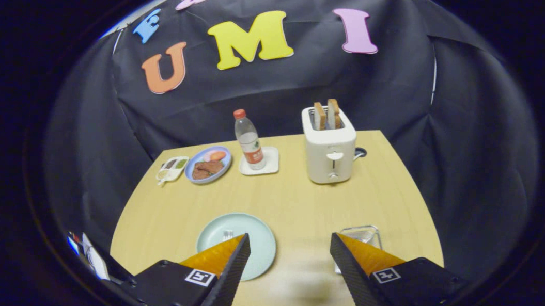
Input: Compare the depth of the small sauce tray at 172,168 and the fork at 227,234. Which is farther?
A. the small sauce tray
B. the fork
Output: A. the small sauce tray
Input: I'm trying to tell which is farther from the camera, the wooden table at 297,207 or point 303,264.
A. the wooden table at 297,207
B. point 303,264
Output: A. the wooden table at 297,207
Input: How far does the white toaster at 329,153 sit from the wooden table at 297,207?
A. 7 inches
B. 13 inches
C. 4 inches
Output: A. 7 inches
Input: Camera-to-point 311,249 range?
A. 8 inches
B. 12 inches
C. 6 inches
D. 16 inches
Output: B. 12 inches
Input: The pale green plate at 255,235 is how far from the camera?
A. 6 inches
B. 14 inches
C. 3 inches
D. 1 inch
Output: B. 14 inches
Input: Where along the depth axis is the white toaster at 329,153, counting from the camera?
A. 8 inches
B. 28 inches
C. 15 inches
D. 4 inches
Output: C. 15 inches
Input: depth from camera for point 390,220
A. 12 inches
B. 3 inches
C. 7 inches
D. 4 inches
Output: A. 12 inches
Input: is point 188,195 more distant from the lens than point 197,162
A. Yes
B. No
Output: B. No
